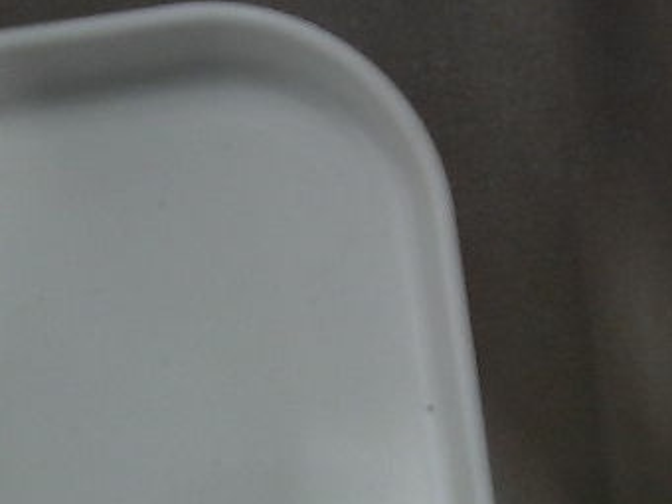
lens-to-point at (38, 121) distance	15.2 cm.
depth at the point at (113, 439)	15.6 cm.
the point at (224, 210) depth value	15.2 cm.
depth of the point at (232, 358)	15.4 cm.
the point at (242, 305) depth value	15.3 cm.
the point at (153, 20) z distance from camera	15.0 cm.
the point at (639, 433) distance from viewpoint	15.2 cm.
